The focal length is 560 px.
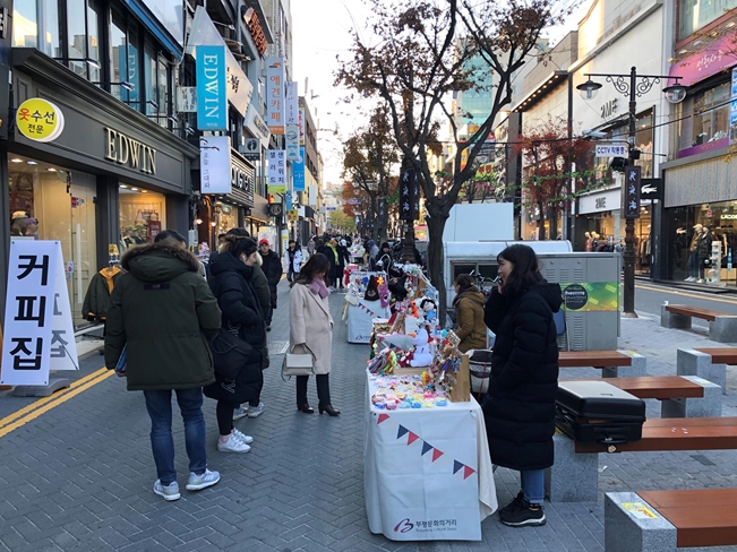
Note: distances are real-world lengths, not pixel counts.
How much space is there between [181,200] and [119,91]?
5234 millimetres

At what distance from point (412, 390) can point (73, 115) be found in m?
8.55

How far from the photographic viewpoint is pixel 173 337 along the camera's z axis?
12.8ft

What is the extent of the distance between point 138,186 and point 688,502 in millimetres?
13837

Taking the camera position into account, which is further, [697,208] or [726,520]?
[697,208]

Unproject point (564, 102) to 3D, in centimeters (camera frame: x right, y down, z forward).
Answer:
(1541, -1367, 4424)

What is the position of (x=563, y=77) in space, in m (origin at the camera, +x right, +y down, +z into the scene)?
(15.26, -15.58, 44.08)

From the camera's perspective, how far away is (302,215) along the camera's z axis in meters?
60.0

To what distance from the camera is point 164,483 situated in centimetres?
416

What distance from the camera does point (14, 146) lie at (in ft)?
26.6

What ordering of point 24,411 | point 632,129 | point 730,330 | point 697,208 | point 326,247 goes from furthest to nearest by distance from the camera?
1. point 697,208
2. point 326,247
3. point 632,129
4. point 730,330
5. point 24,411

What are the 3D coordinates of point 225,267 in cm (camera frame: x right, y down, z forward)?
(-123, -7, 482)

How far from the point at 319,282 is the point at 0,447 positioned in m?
3.36

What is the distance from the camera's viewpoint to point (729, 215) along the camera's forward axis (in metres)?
21.4

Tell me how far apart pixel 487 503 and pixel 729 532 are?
1.31 m

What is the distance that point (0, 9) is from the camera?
767 cm

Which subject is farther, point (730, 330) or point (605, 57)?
point (605, 57)

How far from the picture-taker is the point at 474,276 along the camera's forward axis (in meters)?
10.5

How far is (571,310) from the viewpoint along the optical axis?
30.8ft

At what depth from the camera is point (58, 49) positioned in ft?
32.2

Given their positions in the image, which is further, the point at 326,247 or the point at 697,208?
the point at 697,208

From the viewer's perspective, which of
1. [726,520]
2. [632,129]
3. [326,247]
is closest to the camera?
[726,520]

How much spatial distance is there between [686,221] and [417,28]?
18.6 metres
